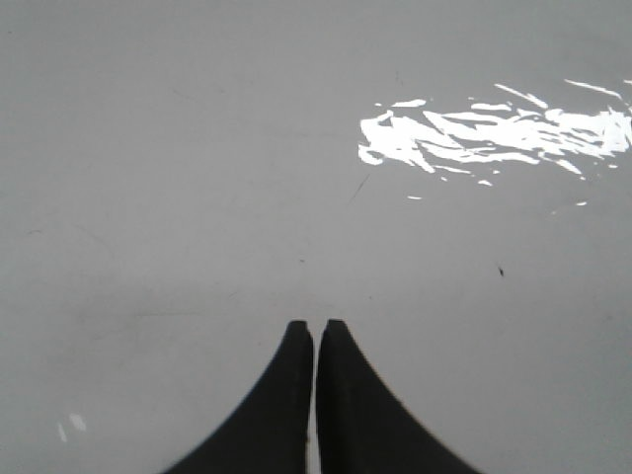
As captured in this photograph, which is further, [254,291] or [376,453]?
[254,291]

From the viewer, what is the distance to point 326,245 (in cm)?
20.8

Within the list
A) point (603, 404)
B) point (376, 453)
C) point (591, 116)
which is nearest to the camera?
point (376, 453)

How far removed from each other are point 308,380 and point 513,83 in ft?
0.650

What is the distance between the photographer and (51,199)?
0.213 meters

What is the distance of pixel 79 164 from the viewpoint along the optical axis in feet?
0.718

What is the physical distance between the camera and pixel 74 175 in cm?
21.7

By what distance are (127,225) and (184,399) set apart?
0.076 m

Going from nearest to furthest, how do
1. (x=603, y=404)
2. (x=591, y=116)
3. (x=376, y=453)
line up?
(x=376, y=453) → (x=603, y=404) → (x=591, y=116)

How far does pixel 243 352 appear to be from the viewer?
0.193m

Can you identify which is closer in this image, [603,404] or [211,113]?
[603,404]

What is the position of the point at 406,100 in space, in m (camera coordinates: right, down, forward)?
(0.042, -0.055, 0.231)

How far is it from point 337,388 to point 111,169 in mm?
173

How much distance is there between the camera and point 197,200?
0.214 metres

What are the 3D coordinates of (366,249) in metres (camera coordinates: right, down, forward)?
(0.021, 0.014, 0.207)

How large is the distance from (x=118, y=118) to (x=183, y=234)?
0.066 m

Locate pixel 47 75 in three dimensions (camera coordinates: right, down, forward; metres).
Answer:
(-0.128, -0.068, 0.235)

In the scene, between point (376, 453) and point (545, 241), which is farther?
point (545, 241)

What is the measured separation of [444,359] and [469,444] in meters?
0.031

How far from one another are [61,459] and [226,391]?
0.205ft

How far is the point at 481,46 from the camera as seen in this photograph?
24.1cm

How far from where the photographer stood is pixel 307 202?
21.4 centimetres

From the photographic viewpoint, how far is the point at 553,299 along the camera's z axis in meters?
0.200
